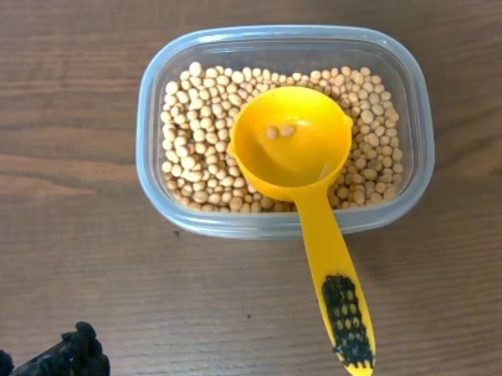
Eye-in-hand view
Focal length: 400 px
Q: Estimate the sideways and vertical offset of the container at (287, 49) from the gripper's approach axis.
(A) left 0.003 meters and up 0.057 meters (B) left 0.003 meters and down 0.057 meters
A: A
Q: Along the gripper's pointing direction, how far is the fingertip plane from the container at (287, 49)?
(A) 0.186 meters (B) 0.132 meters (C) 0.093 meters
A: A
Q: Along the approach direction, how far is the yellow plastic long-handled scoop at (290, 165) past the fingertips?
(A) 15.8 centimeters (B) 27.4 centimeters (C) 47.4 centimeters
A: A
